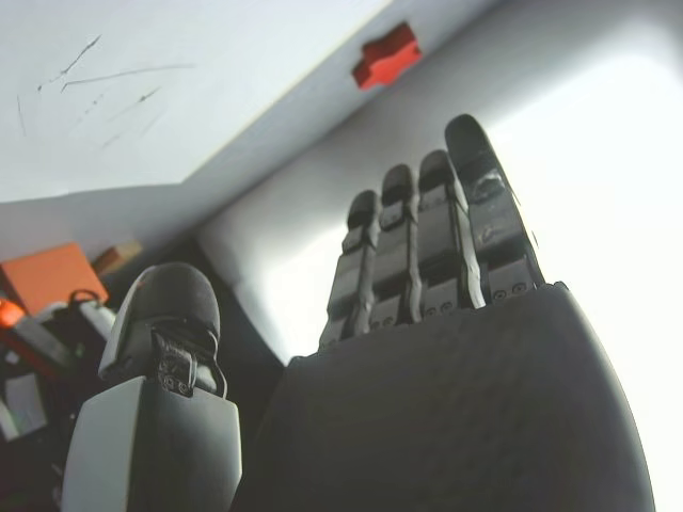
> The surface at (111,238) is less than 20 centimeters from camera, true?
No.
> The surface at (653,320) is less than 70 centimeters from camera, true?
Yes.
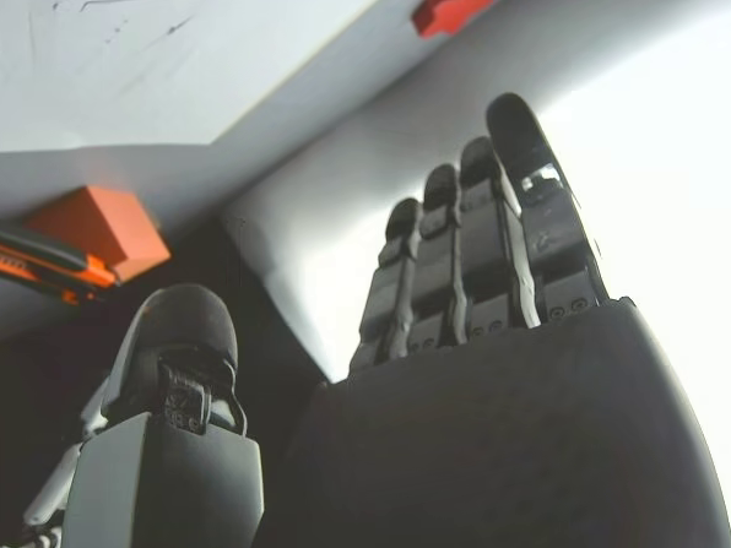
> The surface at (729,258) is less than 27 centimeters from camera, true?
No.
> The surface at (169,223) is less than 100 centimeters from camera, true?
Yes.
